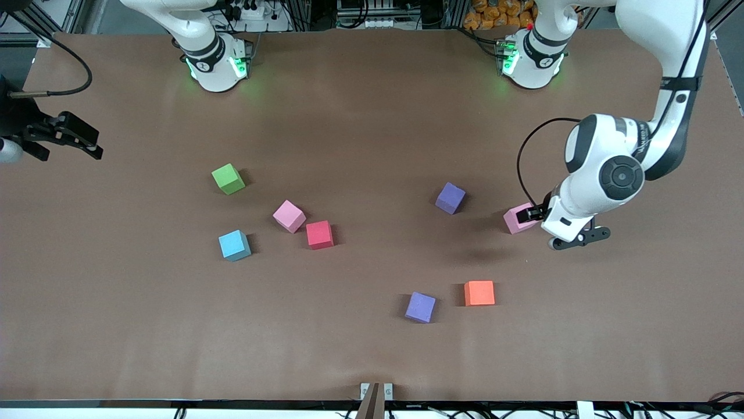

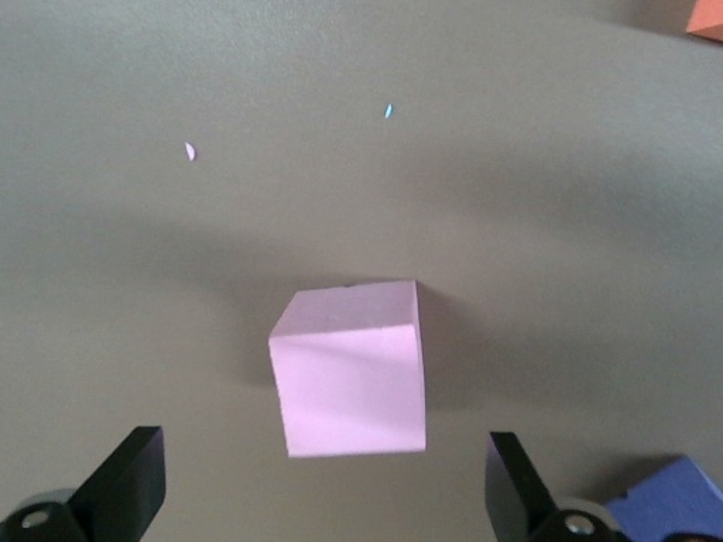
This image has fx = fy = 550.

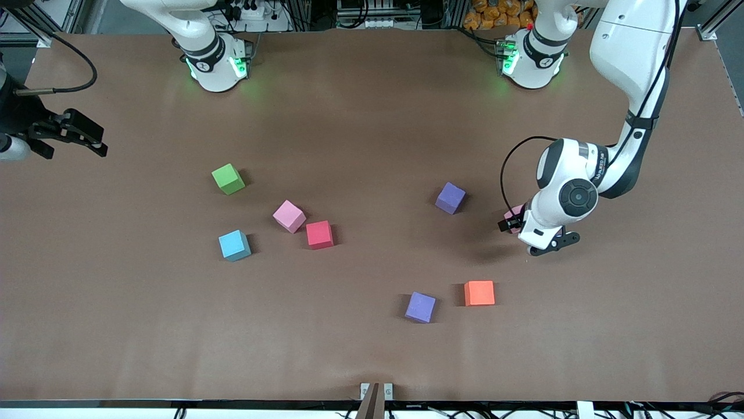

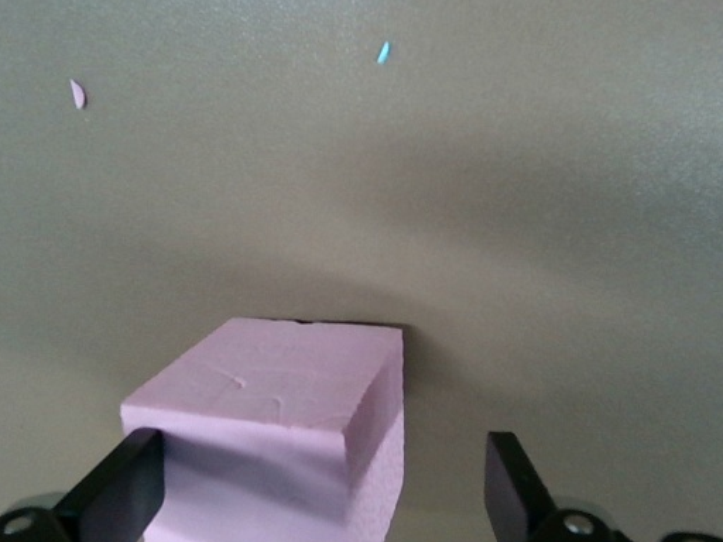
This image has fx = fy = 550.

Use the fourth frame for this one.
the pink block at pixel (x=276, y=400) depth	5.7 inches
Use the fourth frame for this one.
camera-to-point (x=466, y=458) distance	7.9 inches
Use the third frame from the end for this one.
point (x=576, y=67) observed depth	9.6 inches
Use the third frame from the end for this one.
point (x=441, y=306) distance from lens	11.2 inches
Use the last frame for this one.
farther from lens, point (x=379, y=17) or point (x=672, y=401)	point (x=672, y=401)
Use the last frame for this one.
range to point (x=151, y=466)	5.6 inches
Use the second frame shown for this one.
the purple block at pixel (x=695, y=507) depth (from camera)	10.9 inches
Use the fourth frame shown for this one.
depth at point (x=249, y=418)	5.4 inches
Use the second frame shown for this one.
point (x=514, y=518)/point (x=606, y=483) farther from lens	point (x=606, y=483)
